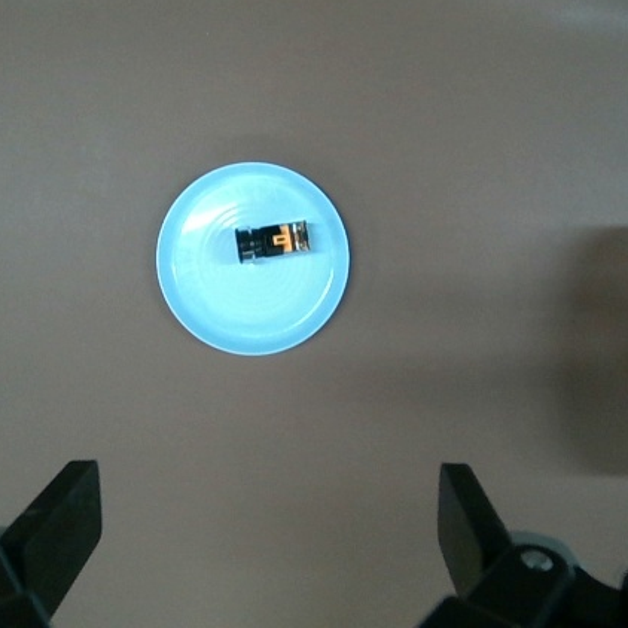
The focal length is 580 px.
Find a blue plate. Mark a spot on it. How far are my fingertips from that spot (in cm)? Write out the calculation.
Where the fingertips would meet: at (269, 495), depth ≈ 16.4 cm
Blue plate: at (262, 307), depth ≈ 57.2 cm
Forward = object depth - fingertip depth = 57.2 - 16.4 = 40.8 cm
Right of the fingertips ≈ -3.2 cm
Down from the fingertips ≈ -3.3 cm
Total distance = √(forward² + right² + down²) = √(40.8² + (-3.2)² + (-3.3)²) = 41.1 cm
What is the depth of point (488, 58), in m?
0.569
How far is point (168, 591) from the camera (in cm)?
59.2
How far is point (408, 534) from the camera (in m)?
0.593
